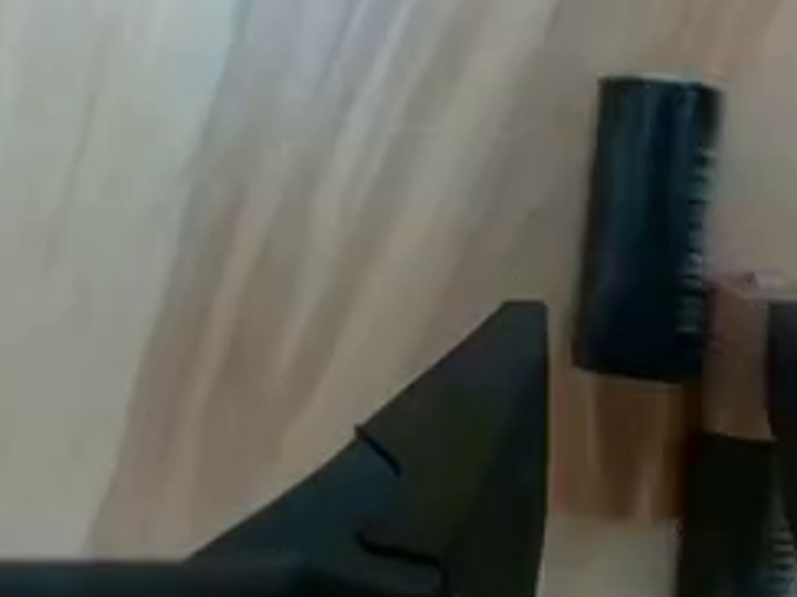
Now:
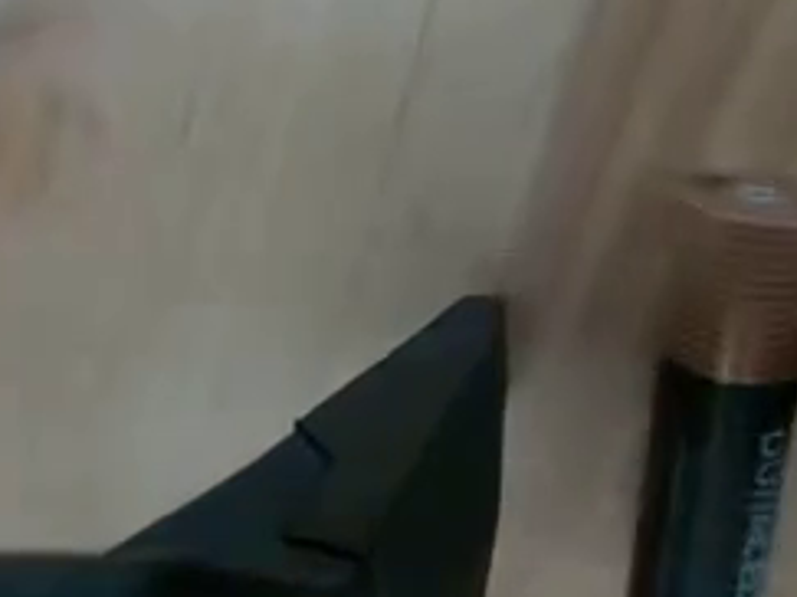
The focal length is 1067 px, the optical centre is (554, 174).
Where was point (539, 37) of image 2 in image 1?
[170, 147]
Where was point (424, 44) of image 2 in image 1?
[79, 155]
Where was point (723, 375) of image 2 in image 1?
moved
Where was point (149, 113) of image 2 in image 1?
out of view
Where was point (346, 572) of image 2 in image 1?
on the gripper
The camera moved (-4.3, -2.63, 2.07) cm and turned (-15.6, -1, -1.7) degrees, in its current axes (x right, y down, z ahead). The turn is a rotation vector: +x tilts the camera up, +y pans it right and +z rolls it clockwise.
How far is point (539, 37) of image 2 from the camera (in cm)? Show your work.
Same point in image 1: (170, 147)
Lens distortion: small
Corrected for the turn = (170, 147) rotated by (15.6, 1, 1.7) degrees = (179, -164)
Disparity in x = 179 - 539 = -360 px
Pixels from centre = 179 - 554 = -375 px
Depth = (focal length * move right - pixels from centre * move ahead) / disparity = (1067 * (-4.3) - (-375) * 2.07) / (-360) = (-4588.1 - (-776.25)) / (-360) = -3811.85 / (-360) = 10.6 cm
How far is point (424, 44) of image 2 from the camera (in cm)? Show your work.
Same point in image 1: (79, 155)
Lens distortion: small
Corrected for the turn = (79, 155) rotated by (15.6, 1, 1.7) degrees = (86, -158)
Disparity in x = 86 - 424 = -338 px
Pixels from centre = 86 - 554 = -468 px
Depth = (focal length * move right - pixels from centre * move ahead) / disparity = (1067 * (-4.3) - (-468) * 2.07) / (-338) = (-4588.1 - (-968.76)) / (-338) = -3619.34 / (-338) = 10.7 cm
